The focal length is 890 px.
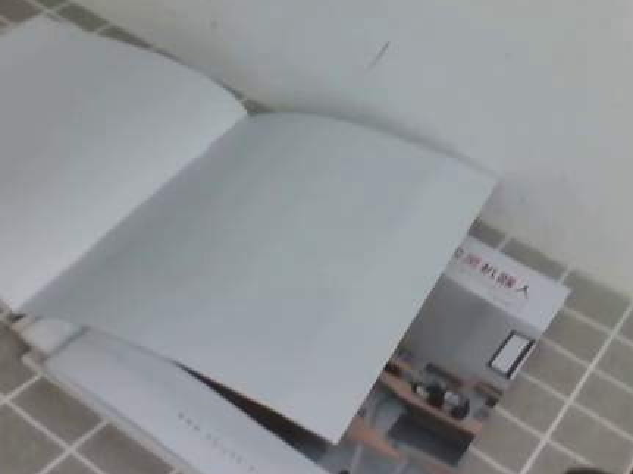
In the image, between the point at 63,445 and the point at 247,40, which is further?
the point at 247,40

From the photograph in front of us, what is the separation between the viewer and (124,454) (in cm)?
46.1

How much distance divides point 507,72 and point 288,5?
17.6 centimetres

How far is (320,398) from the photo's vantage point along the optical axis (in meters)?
0.485

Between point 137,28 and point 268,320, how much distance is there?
14.41 inches

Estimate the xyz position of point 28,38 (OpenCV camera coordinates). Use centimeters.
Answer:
(-22.9, -15.7, 71.3)

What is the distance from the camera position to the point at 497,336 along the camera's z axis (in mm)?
579

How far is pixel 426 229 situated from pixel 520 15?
0.146 m

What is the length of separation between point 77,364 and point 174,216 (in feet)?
0.482

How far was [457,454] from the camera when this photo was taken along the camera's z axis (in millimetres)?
499

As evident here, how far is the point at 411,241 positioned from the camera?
23.59 inches

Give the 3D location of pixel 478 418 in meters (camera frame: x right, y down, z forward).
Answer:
(0.095, 0.107, 0.523)

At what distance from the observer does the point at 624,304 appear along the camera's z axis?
0.641 meters

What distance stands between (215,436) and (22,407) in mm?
105

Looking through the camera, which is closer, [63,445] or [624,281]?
[63,445]

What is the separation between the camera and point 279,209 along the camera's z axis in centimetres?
60.6

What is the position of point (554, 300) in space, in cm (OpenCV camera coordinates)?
(16.2, 4.4, 61.9)

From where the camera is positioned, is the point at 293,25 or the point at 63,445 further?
the point at 293,25

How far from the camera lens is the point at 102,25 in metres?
0.766

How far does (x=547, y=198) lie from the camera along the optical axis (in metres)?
0.638

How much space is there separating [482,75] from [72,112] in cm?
29.1
